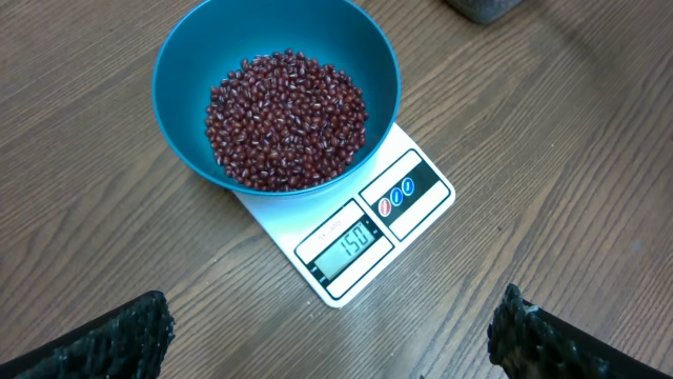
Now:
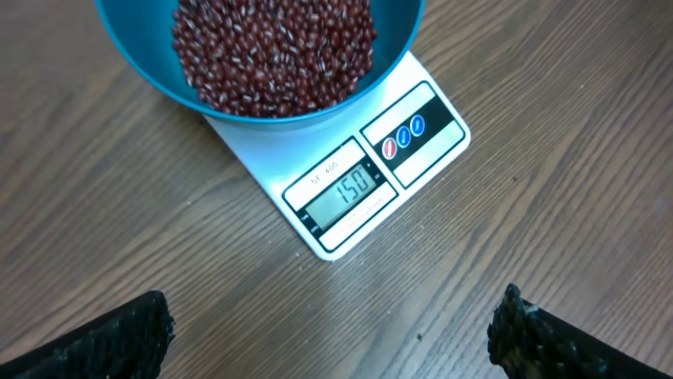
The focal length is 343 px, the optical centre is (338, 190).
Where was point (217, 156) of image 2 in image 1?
[239, 219]
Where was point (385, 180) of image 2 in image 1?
[382, 234]
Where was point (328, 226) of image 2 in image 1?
[334, 277]
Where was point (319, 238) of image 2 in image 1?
[326, 287]
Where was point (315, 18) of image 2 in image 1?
[318, 106]
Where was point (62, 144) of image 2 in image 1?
[113, 213]
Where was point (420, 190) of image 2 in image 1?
[414, 241]
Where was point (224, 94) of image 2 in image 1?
[246, 170]
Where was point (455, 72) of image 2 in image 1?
[440, 138]
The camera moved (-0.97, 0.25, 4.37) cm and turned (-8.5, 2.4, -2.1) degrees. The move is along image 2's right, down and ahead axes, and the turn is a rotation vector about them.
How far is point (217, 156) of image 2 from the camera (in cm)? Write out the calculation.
Match in image 1: (239, 219)
Lens distortion: small
Without the rotation = (239, 219) rotated by (8.5, -2.4, 2.1) degrees = (223, 164)
Disparity in y = 164 - 156 = 8 px, too small to triangulate
Depth by eye: about 25.7 cm
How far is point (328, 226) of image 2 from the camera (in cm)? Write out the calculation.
Match in image 1: (334, 277)
Lens distortion: small
Without the rotation = (334, 277) rotated by (8.5, -2.4, 2.1) degrees = (318, 224)
Disparity in x = 318 - 328 = -10 px
Pixels from centre = 318 - 338 = -20 px
Depth = (focal length * move right - pixels from centre * move ahead) / disparity = (343 * (-0.97) - (-20) * 4.37) / (-10) = (-332.71 - (-87.4)) / (-10) = -245.31 / (-10) = 24.5 cm
